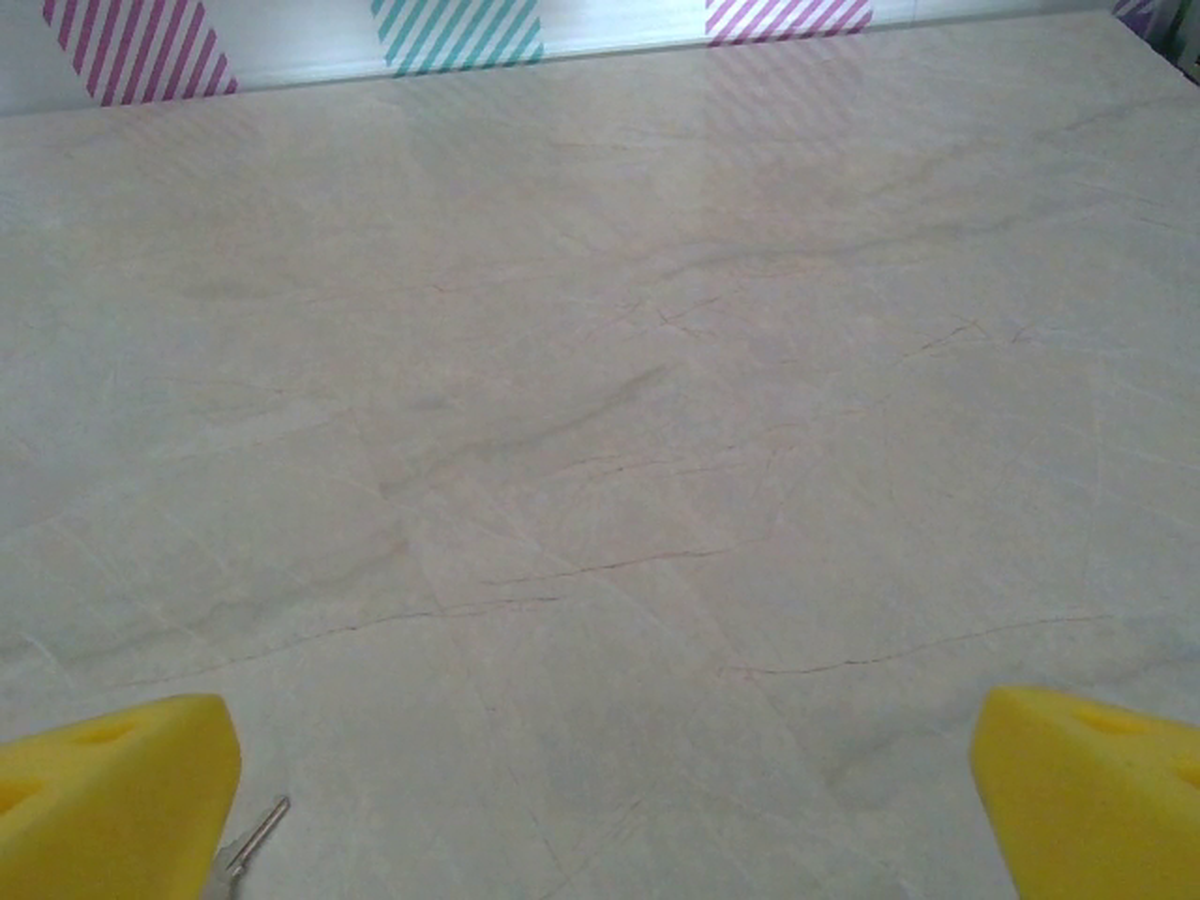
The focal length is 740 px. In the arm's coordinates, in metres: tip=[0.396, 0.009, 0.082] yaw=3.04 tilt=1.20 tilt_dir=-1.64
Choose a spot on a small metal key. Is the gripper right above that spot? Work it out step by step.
Small metal key: pixel (231, 863)
Where the gripper would land: (631, 869)
Gap right in the image ≈ -0.084 m
Gap up in the image ≈ 0.003 m
Image right, in the arm's axes = (cos(yaw), sin(yaw)) = (cos(3.04), sin(3.04)) = (-0.995, 0.101)
Image up, in the arm's axes = (-sin(yaw), cos(yaw)) = (-0.101, -0.995)
Move = gap right · image right + gap up · image up = -0.084 · (-0.995, 0.101) + 0.003 · (-0.101, -0.995) = (0.083, -0.011) m
Target = tip + move = (0.396, 0.009) + (0.083, -0.011) = (0.479, -0.002) m
Distance to move = √(0.083² + (-0.011)²) = 0.084 m
Lined up (within 0.02 m)? 0.084 ≥ 0.02, so no
